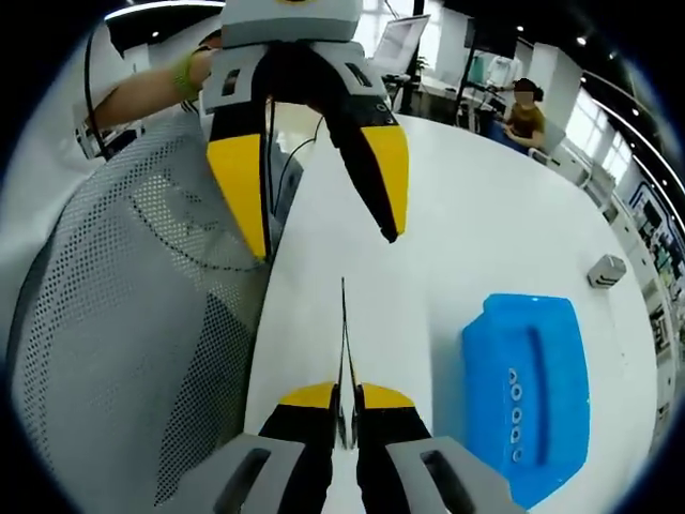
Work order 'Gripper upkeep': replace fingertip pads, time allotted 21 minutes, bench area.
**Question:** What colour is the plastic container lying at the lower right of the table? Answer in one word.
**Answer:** Blue

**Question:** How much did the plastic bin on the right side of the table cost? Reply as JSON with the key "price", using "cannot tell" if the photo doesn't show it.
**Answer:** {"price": "cannot tell"}

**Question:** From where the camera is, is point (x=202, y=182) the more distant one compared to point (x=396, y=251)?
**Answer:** No

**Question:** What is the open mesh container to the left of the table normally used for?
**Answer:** Holding laundry or other items

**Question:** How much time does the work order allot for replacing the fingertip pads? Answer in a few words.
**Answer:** 21 minutes

